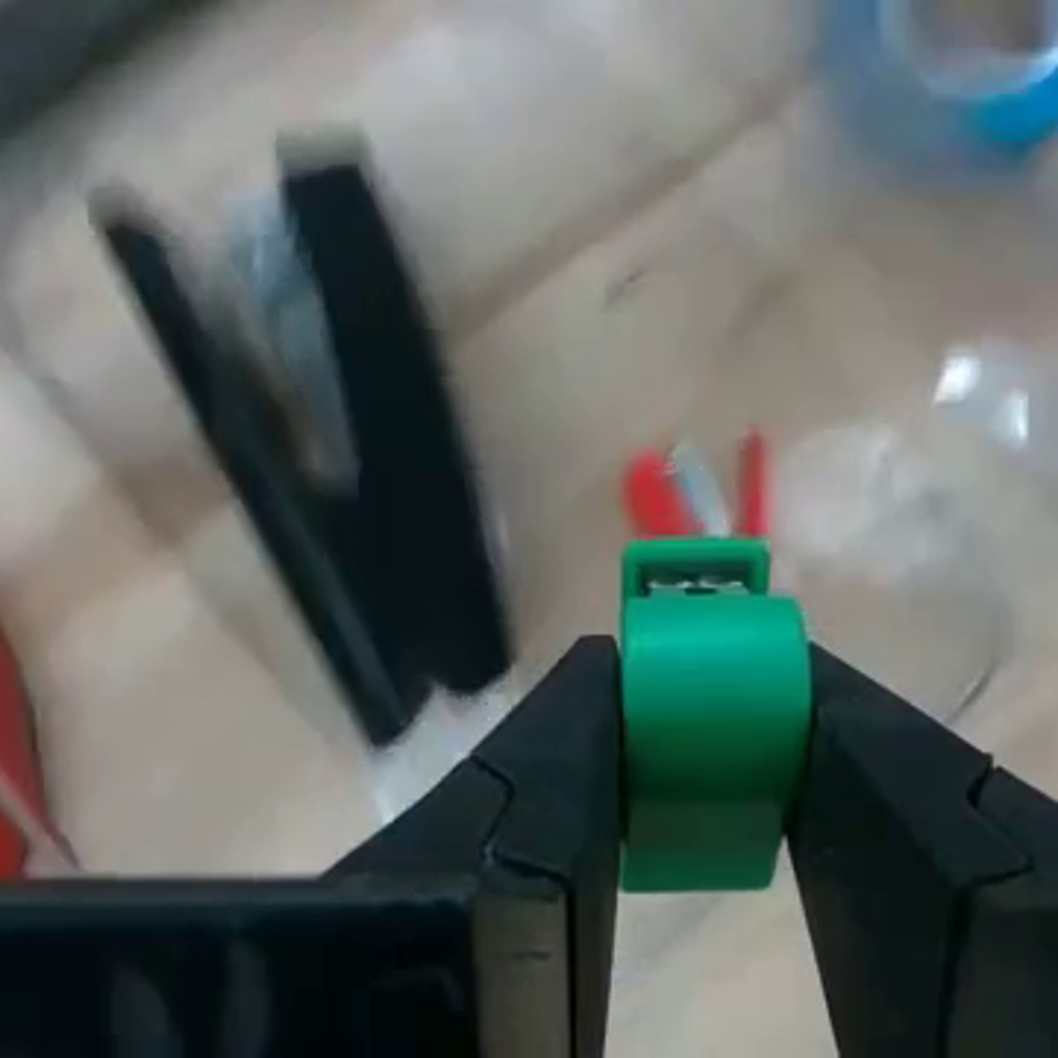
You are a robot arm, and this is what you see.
the green staple remover width (real): 17 mm
true length of the green staple remover: 37 mm
sensor-to-green staple remover distance: 88 mm
